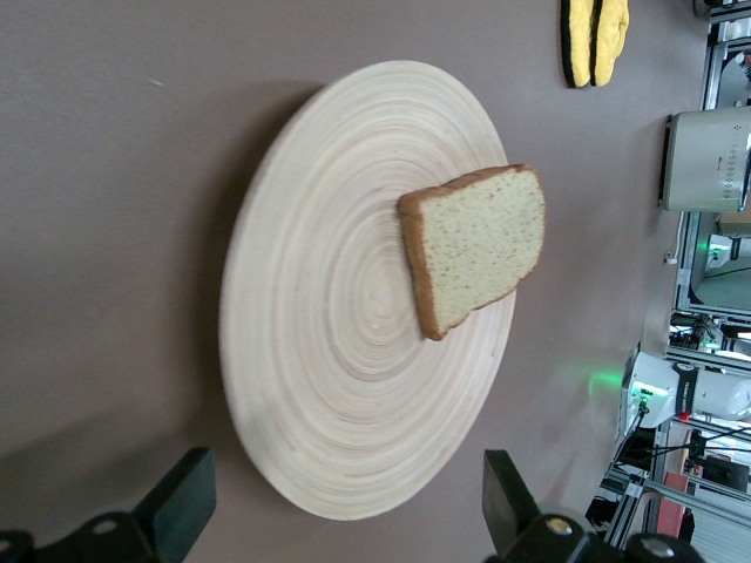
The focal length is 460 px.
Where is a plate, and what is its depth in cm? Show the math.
Position in the image: (353, 407)
Edge pixels: (354, 72), (377, 513)
Apparent span = √((377 − 354)² + (513 − 72)²) = 442 px
True span ≈ 27.3 cm
Distance from the camera = focal length × true span / apparent span = 460 × 27.3 / 442 = 28.4 cm
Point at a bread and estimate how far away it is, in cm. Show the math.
Position in the image: (473, 229)
Edge pixels: (465, 175), (489, 303)
Apparent span = √((489 − 465)² + (303 − 175)²) = 130 px
True span ≈ 10.7 cm
Distance from the camera = focal length × true span / apparent span = 460 × 10.7 / 130 = 37.9 cm
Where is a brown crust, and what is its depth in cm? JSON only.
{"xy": [411, 202], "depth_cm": 31.2}
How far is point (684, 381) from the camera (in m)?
1.111
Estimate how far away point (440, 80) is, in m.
0.290
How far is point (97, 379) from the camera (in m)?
0.194
